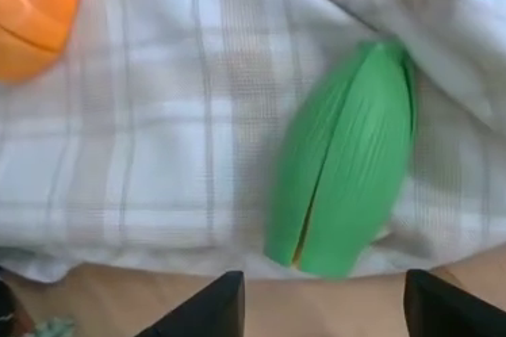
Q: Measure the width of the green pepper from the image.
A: 48 mm
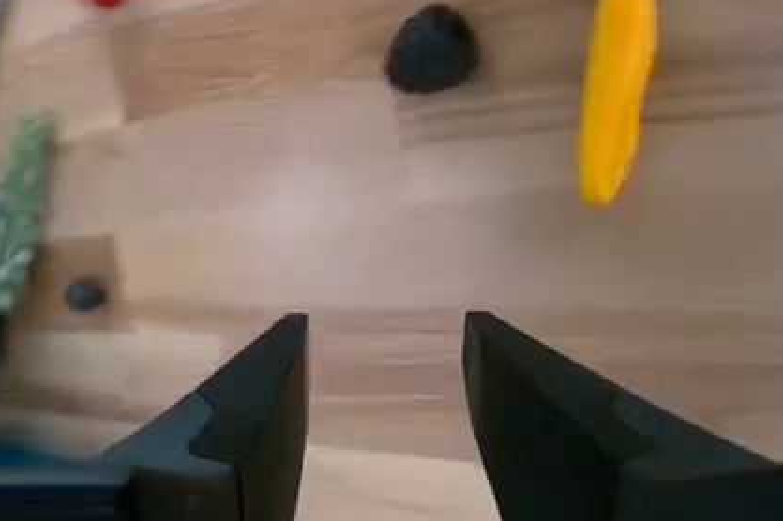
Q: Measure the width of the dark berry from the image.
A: 27 mm
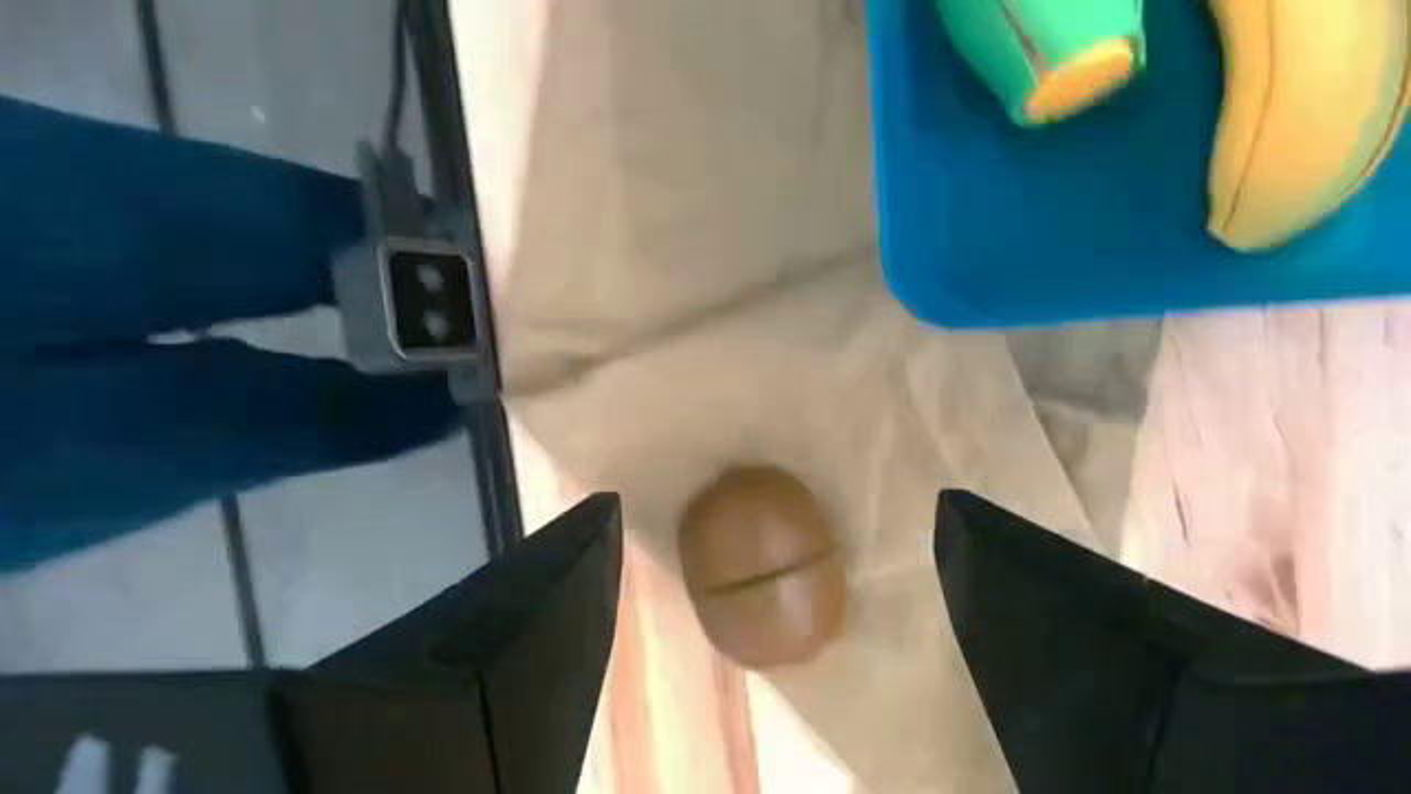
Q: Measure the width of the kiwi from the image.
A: 51 mm
